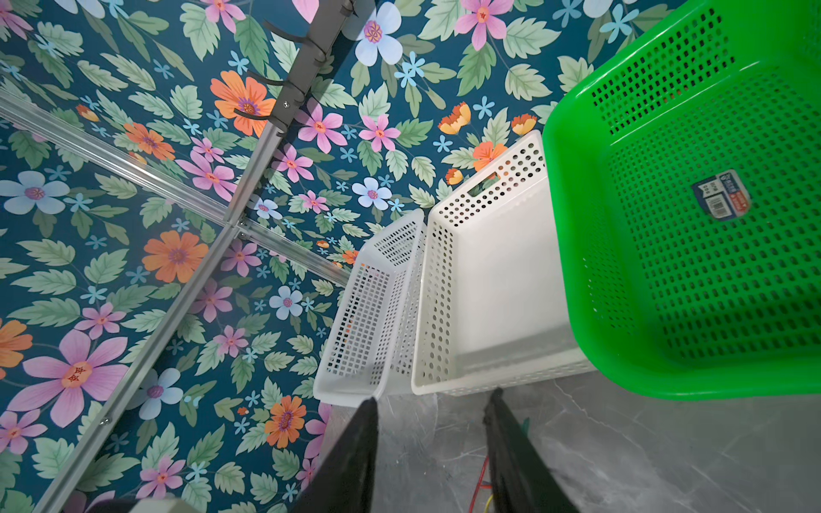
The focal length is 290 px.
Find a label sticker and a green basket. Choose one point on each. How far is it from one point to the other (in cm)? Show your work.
Label sticker: at (722, 195), depth ≈ 29.1 cm
Green basket: at (694, 294), depth ≈ 27.6 cm
Offset across the image ≈ 10.2 cm
Depth offset = 29.1 - 27.6 = 1.5 cm
Straight-line distance = √(offset across the image² + depth offset²) = √(10.2² + 1.5²) = 10.3 cm
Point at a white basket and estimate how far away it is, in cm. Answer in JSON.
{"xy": [494, 334], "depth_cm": 43.5}
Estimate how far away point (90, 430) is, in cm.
50.3
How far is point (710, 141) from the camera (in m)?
0.33
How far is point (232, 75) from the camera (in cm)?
46.4
